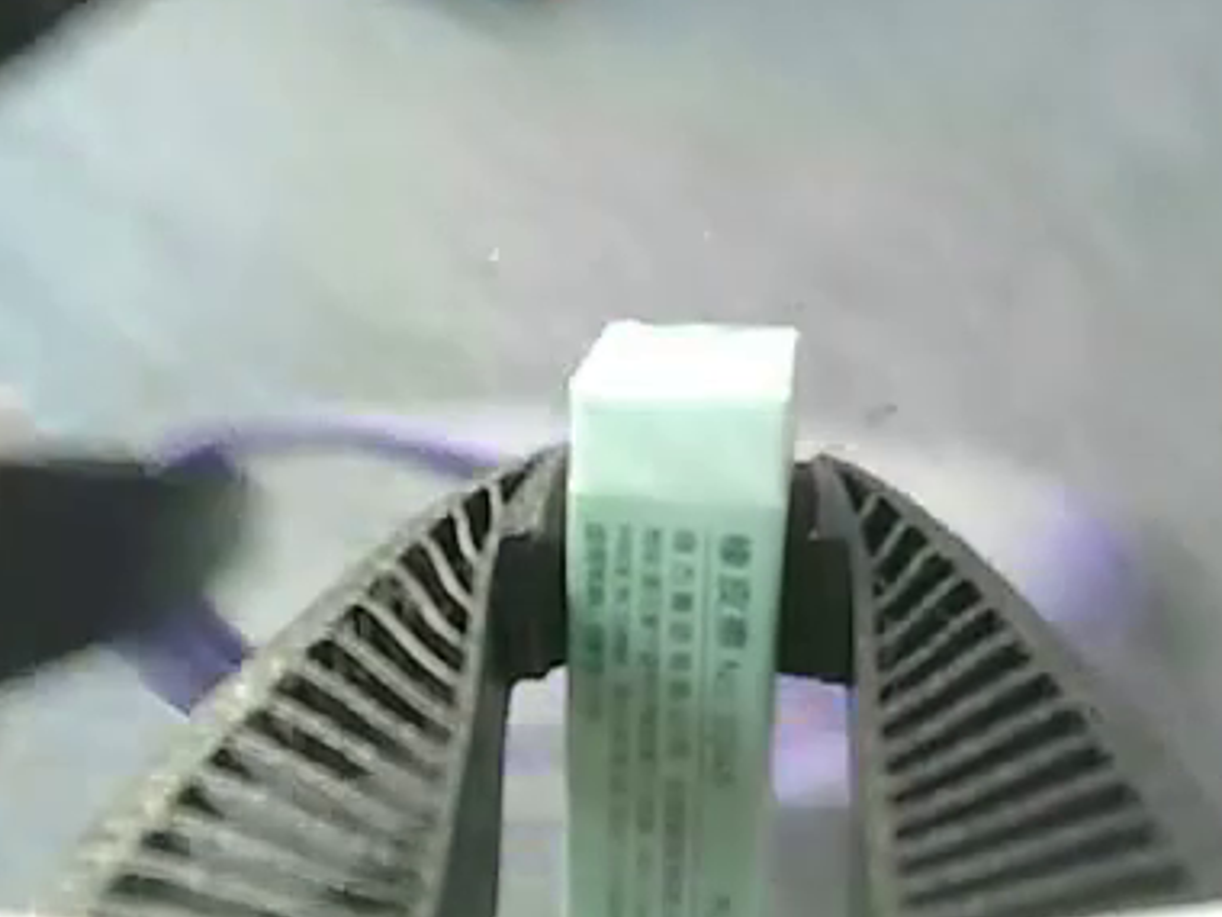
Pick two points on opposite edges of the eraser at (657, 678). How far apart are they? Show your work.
True span ≈ 1.7 cm
Endpoints: (570, 675), (772, 682)
Apparent span = √((772 − 570)² + (682 − 675)²) = 202 px
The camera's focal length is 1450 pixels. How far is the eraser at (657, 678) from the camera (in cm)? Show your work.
Depth = focal length × true span ÷ apparent span = 1450 × 1.7 ÷ 202 = 12.2 cm
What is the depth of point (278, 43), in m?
0.622
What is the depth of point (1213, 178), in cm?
44.0
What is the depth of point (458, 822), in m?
0.088
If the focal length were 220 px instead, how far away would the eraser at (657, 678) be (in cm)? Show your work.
Depth = focal length × true span ÷ apparent span = 220 × 1.7 ÷ 202 = 1.9 cm
